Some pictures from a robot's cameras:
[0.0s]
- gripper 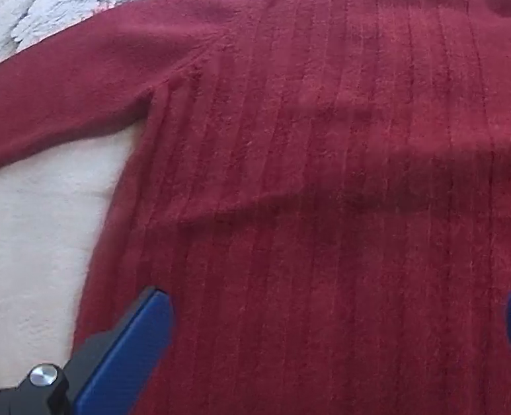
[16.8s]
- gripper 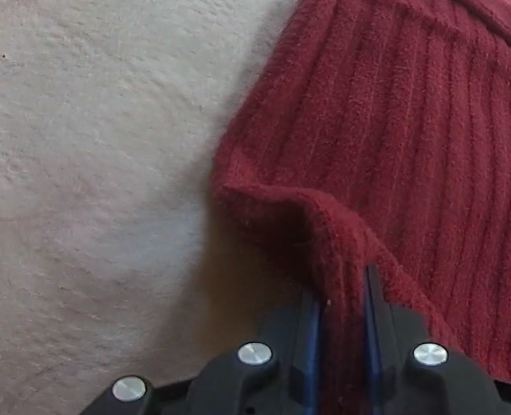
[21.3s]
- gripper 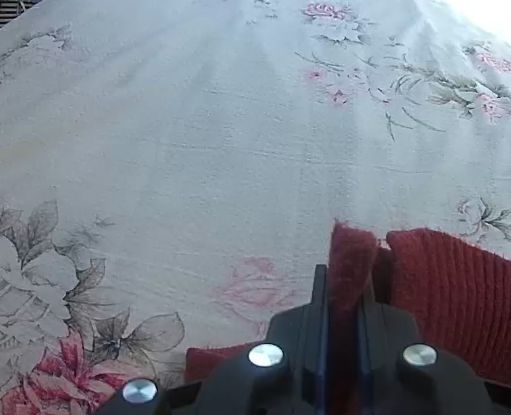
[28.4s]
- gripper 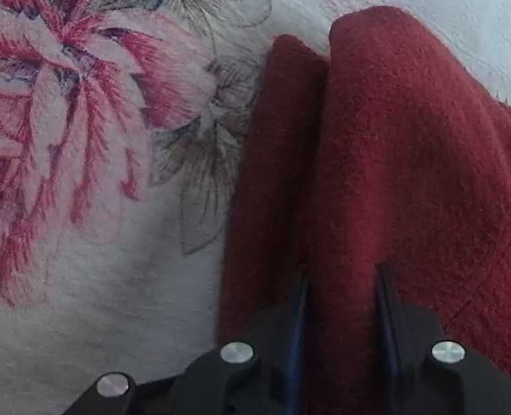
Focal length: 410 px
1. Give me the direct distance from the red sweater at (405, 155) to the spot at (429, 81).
~1.3 inches
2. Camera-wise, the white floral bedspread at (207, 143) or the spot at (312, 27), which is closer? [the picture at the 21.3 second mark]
the white floral bedspread at (207, 143)
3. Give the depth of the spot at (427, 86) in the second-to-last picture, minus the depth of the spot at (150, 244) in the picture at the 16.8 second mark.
18.7 inches
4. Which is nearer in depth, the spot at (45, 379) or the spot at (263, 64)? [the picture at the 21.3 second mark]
the spot at (45, 379)
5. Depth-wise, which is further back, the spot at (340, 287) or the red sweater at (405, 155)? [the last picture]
the red sweater at (405, 155)
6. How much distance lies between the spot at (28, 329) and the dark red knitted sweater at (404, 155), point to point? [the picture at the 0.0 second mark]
~10.4 inches
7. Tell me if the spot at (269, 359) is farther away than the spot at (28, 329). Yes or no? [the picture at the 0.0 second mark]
no
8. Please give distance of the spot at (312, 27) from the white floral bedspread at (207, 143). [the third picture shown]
~16.7 inches
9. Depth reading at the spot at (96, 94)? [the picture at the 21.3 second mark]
~20.3 inches
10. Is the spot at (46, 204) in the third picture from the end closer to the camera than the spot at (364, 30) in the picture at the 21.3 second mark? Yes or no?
yes
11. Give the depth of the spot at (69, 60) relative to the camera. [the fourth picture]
~4.7 inches
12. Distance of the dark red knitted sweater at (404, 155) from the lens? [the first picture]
~8.3 inches
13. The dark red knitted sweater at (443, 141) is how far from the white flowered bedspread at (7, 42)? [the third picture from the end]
~9.0 inches
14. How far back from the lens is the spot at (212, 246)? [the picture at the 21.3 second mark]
~14.4 inches
